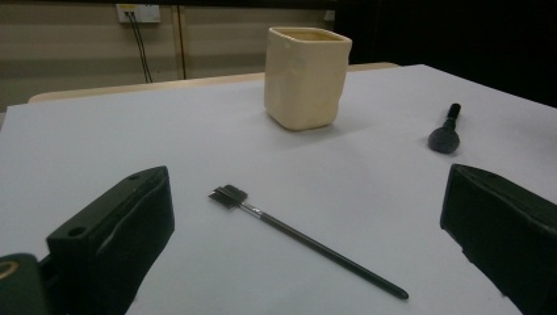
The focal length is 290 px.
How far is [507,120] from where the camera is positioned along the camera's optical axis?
1.491 ft

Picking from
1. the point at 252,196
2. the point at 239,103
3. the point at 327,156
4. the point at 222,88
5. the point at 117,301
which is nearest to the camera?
the point at 117,301

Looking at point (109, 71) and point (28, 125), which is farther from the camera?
point (109, 71)

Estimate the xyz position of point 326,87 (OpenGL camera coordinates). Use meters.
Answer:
(0.057, 0.081, -0.331)

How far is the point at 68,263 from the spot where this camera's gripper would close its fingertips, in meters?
0.08

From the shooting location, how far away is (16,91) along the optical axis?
1.16 m

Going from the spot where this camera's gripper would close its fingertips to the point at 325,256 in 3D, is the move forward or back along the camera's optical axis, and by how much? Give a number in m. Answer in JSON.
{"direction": "forward", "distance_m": 0.090}

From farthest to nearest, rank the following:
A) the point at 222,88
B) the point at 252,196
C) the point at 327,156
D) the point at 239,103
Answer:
the point at 222,88, the point at 239,103, the point at 327,156, the point at 252,196

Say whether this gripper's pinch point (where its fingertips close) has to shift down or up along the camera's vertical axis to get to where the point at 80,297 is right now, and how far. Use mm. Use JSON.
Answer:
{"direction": "down", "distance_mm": 22}

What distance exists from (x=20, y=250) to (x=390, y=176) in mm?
309

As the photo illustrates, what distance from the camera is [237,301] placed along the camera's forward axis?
6.68 inches

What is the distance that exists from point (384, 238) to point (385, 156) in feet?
0.42

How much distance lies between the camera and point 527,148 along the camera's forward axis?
37.4 cm

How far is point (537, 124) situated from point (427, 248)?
40.0cm

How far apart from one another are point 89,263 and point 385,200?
24.7 cm

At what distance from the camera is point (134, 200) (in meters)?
0.07

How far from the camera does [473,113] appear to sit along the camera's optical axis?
0.46 meters

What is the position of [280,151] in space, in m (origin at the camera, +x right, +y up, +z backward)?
(0.003, 0.006, -0.316)

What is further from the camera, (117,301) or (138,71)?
(138,71)

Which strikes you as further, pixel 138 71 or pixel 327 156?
pixel 138 71

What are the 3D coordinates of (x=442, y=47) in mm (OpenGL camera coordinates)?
(672, 446, -1153)

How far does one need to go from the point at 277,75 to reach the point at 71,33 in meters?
1.26

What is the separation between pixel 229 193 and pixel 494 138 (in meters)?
0.38

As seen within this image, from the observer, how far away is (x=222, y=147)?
31.3 cm

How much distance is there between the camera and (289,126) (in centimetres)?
34.8

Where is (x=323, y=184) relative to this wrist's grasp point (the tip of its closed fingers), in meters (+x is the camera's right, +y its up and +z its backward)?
(0.034, -0.020, -0.161)

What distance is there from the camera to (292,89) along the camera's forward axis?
322 mm
